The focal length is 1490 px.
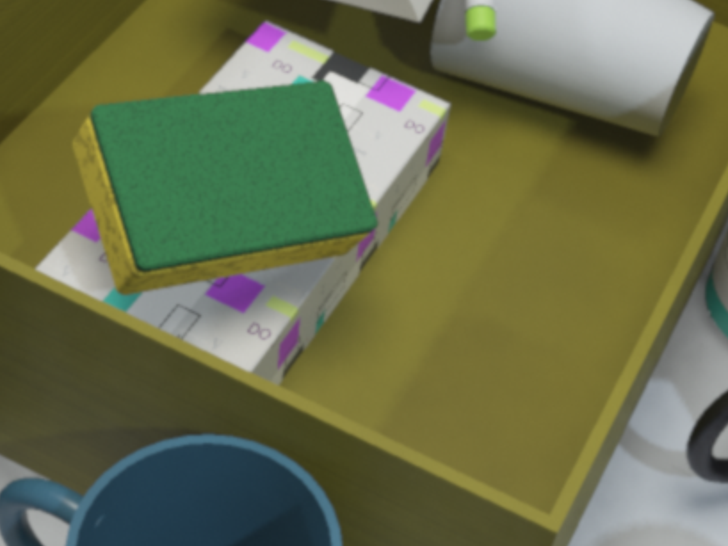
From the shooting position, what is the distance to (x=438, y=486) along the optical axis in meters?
0.443

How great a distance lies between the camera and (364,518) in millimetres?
477

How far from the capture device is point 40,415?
1.745ft

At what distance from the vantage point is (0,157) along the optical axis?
66.0 cm

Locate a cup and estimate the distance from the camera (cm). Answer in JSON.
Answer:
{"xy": [574, 25], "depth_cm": 65.1}

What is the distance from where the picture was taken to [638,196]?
68.3 centimetres

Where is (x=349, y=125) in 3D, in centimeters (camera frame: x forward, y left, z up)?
(63.9, 0.6, 6.3)

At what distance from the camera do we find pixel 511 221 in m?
0.665

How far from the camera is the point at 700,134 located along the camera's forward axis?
71.3 cm

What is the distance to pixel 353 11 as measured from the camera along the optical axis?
2.440 ft

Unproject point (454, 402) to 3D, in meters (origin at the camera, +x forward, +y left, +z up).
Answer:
(0.599, -0.037, -0.052)
